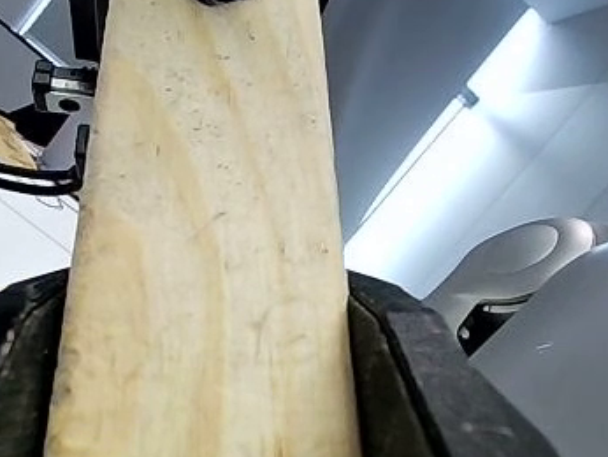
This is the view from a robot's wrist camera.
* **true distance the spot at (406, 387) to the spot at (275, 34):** 6cm.
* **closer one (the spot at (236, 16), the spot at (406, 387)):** The spot at (406, 387).
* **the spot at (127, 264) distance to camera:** 7cm.
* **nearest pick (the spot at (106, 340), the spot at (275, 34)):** The spot at (106, 340).
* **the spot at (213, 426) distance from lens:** 7cm.
